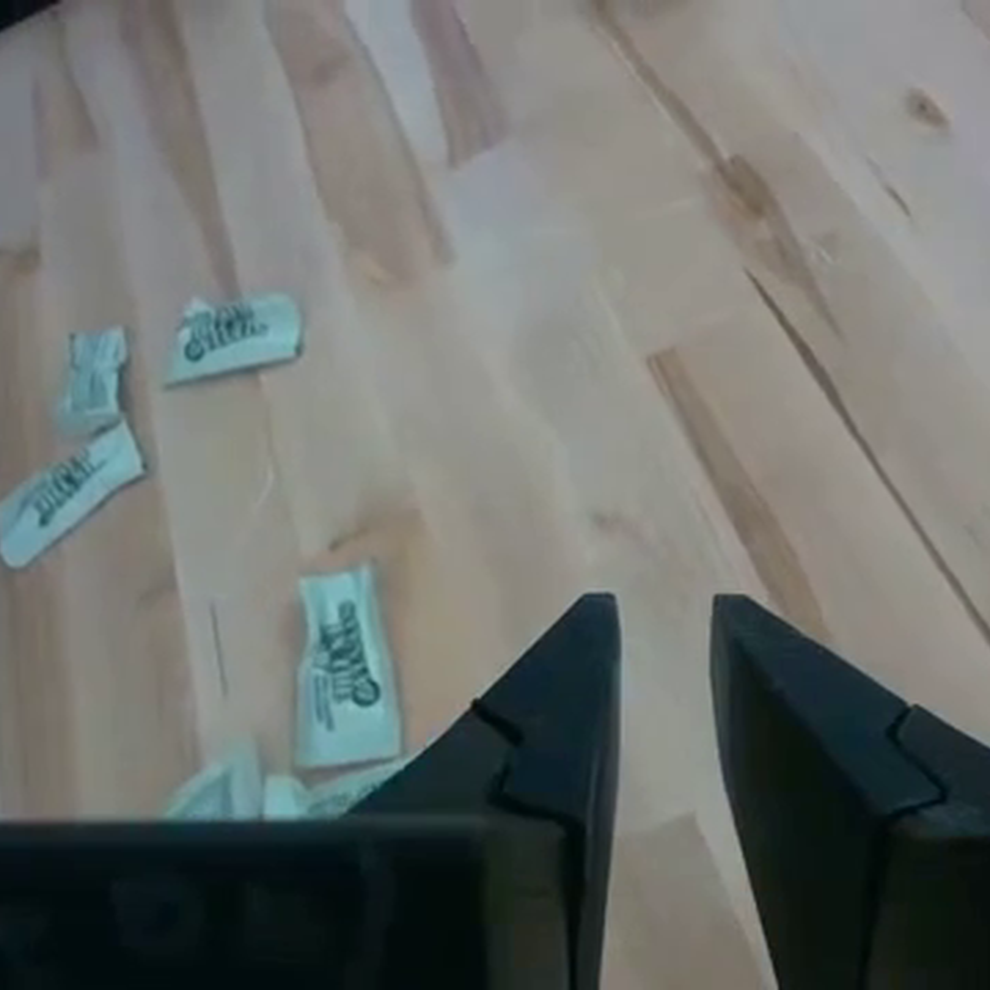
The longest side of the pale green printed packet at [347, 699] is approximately 59 millimeters.
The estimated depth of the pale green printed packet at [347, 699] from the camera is 267 millimeters.
